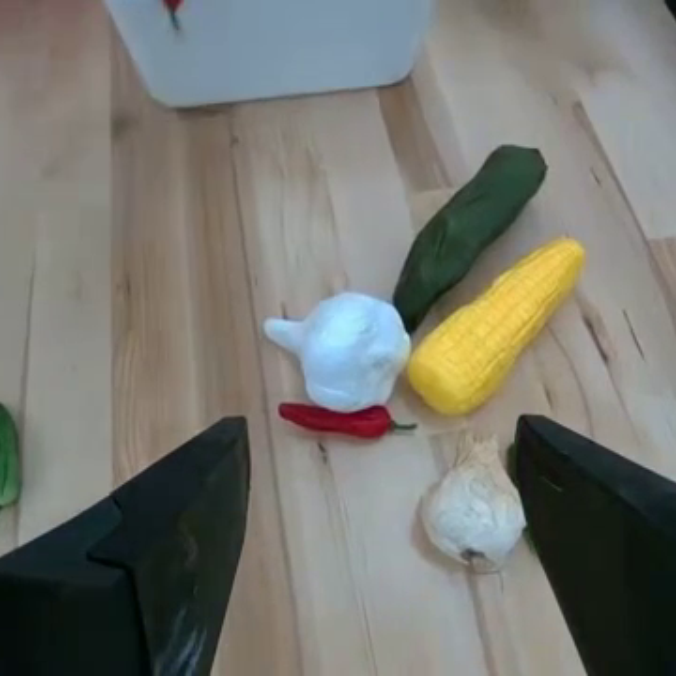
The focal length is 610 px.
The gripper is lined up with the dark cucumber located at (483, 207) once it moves 7.2 centimeters right and 0.9 centimeters up.
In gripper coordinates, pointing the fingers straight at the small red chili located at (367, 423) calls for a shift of 0.8 centimeters right and 8.2 centimeters down.
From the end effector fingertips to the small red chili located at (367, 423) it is 18.2 centimeters.
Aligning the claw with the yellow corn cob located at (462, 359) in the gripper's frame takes 5.1 centimeters right and 5.0 centimeters down.
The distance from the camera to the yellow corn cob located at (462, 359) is 28.1 centimeters.
